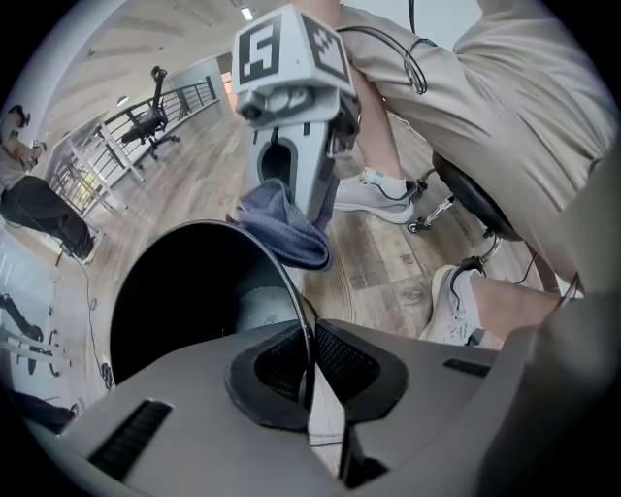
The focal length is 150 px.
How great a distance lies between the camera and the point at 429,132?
0.688 feet

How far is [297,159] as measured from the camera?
0.111 meters

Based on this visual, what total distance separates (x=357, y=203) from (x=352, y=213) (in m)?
0.033

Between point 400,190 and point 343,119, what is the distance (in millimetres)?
312

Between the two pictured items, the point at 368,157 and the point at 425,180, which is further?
the point at 425,180

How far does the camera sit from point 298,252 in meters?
0.132

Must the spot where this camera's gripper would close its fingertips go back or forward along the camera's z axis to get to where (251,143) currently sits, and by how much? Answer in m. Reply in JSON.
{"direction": "forward", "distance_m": 0.021}

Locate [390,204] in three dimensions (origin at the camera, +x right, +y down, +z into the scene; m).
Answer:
(0.213, -0.118, 0.358)

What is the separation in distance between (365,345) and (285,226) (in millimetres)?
102

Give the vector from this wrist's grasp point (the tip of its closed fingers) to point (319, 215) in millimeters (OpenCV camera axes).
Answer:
(1, -90, 50)

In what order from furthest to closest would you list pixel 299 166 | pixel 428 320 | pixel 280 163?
1. pixel 428 320
2. pixel 280 163
3. pixel 299 166

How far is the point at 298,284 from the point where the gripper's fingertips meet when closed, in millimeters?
234

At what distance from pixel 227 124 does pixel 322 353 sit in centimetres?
190.6

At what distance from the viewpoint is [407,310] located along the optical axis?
0.285 meters

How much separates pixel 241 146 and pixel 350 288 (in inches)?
39.06

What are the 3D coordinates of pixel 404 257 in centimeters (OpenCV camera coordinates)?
(24.4, 2.6, 34.7)

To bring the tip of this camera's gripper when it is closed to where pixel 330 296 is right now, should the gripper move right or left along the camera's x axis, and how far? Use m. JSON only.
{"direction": "right", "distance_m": 0.035}

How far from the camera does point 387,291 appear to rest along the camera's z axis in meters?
0.311

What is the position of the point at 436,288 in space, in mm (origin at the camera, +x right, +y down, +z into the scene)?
(295, 97, 278)

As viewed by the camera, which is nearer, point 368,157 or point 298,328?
point 298,328

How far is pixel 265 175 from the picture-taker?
0.140 meters

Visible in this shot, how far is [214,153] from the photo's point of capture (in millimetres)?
755

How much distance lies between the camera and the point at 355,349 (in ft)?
0.207

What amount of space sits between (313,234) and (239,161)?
2.539ft

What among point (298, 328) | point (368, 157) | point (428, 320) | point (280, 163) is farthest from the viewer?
point (368, 157)

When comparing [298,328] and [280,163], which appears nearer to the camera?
[298,328]

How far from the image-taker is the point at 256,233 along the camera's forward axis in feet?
0.427
